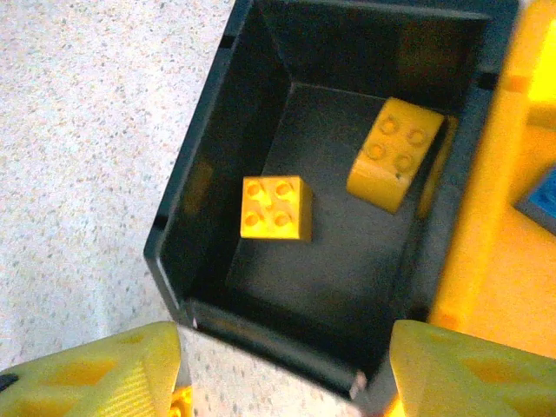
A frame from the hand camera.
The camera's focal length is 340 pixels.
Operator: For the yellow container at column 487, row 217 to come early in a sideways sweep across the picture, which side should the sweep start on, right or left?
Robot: right
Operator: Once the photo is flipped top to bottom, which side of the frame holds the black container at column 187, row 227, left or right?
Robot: left
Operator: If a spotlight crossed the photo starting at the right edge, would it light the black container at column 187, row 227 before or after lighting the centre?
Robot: after
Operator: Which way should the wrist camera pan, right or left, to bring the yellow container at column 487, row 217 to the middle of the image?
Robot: right
